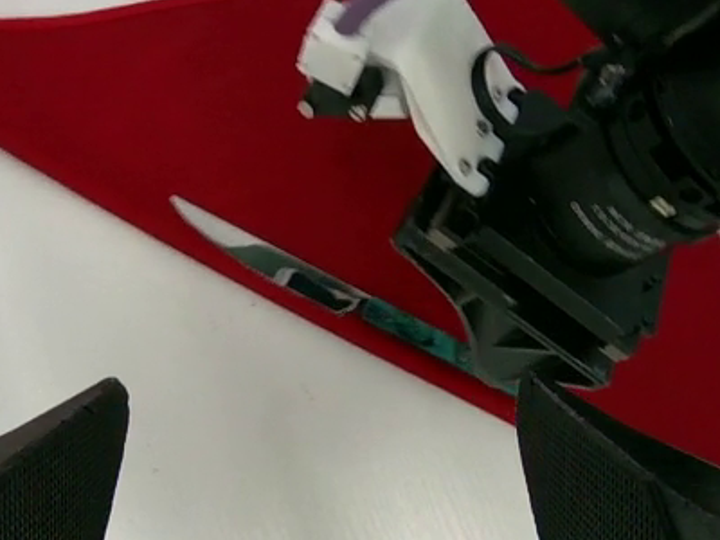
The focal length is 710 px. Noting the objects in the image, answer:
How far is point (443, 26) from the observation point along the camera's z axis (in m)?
0.239

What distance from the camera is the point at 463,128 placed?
241 mm

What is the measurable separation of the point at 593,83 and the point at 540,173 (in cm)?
3.2

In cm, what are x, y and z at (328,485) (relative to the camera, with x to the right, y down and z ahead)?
(-1.6, 10.8, 35.1)

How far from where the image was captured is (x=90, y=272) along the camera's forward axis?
1.193 feet

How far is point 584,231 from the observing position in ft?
0.760

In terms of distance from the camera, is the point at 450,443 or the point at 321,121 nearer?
the point at 450,443

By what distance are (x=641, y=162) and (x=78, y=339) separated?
0.901 ft

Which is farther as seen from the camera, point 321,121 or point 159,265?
point 321,121

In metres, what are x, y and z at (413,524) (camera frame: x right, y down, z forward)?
(0.027, 0.129, 0.352)

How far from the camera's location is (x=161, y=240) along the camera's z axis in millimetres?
374

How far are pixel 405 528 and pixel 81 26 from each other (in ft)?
1.100

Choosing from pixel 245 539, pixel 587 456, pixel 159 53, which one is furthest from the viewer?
pixel 159 53

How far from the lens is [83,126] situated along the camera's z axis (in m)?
0.388

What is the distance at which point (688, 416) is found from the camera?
1.308 feet

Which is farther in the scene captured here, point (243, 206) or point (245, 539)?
point (243, 206)

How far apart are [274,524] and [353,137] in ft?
0.719

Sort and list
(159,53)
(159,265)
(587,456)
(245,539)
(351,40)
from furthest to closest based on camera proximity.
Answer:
(159,53), (159,265), (245,539), (351,40), (587,456)

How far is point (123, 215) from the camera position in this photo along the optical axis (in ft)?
1.231

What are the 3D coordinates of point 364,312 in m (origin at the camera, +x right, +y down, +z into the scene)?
(0.002, 0.023, 0.379)

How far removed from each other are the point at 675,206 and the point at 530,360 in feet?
0.354

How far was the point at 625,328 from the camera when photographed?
0.247 meters

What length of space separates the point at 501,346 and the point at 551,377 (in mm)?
24
